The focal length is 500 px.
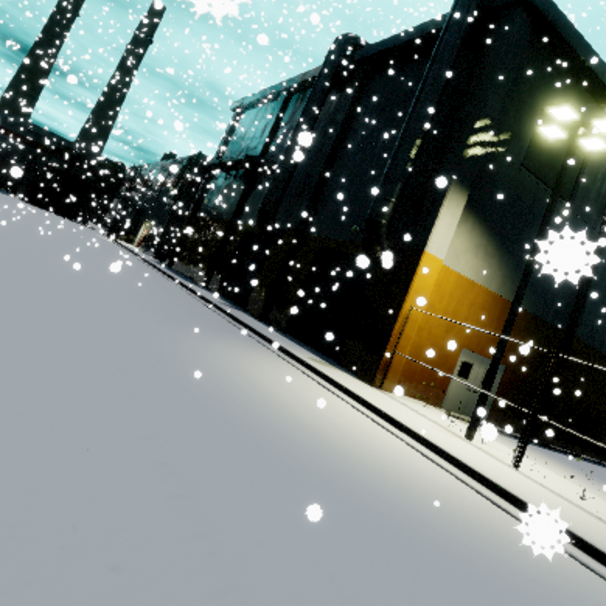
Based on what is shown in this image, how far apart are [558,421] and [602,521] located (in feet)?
47.2

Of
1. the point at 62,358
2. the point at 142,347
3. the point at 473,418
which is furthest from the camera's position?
the point at 473,418

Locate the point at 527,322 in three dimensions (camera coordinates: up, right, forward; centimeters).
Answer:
(-78, 971, 2092)

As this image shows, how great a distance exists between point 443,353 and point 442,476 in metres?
9.61

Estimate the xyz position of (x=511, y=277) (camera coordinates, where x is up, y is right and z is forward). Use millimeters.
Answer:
(1107, 8687, 19934)

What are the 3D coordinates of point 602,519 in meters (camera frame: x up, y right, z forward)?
(-4.39, 6.17, 10.32)

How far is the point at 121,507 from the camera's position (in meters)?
4.39

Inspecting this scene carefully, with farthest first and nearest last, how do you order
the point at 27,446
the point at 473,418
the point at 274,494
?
the point at 473,418
the point at 274,494
the point at 27,446

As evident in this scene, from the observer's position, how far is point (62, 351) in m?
8.01

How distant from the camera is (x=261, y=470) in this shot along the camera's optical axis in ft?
21.1

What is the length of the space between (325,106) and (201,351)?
21.5m

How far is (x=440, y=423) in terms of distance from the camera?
48.8 ft

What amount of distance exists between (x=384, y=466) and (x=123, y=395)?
4.46 metres

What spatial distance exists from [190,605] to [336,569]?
163 cm

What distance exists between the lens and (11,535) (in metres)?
3.57

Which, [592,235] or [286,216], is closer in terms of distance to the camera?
[592,235]

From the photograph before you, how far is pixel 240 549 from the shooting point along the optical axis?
4.46m

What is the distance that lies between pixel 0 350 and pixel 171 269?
34.2 m

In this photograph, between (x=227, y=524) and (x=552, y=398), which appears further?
(x=552, y=398)

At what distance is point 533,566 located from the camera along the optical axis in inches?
271

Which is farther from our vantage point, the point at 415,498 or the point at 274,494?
the point at 415,498

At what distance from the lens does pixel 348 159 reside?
80.4 ft

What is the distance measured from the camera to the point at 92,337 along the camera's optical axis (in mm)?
9605
